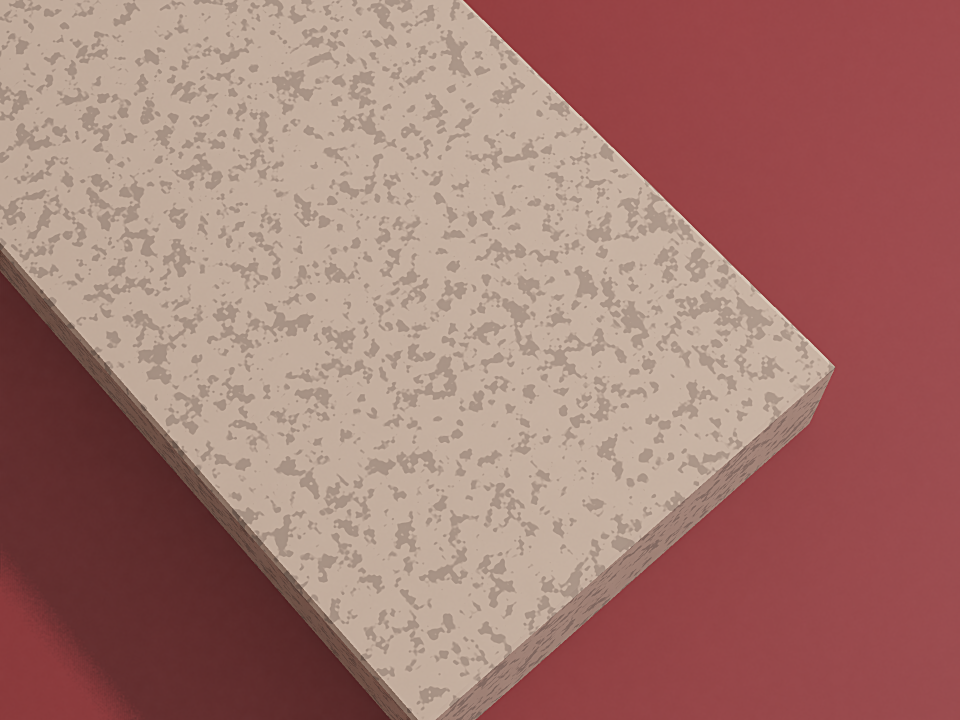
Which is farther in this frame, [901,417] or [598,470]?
[901,417]

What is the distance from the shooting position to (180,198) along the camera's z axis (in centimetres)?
36.7

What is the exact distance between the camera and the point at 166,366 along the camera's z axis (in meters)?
0.355

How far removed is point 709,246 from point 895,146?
0.066 metres

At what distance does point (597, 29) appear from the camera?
41.7 centimetres

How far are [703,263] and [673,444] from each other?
0.116 feet

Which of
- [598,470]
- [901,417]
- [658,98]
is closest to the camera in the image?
[598,470]

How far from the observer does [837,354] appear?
39.1 centimetres

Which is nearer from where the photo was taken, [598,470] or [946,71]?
[598,470]

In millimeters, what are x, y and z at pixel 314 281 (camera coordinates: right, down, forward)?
(-30, -14, 361)

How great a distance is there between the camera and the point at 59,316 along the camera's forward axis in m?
0.360

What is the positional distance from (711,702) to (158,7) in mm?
168

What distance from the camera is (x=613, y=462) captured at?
34.8cm

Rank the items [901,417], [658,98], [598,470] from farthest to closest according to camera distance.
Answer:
1. [658,98]
2. [901,417]
3. [598,470]

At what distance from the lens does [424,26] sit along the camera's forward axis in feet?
1.244

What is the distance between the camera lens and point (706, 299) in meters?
0.359

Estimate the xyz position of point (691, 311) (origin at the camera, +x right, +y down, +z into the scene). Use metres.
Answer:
(0.038, -0.009, 0.358)

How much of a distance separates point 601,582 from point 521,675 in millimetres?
28

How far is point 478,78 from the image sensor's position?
1.231 feet

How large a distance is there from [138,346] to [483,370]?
0.062 meters

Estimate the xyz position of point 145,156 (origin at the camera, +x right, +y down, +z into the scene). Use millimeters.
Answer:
(-62, -38, 370)

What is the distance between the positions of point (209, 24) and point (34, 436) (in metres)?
0.087
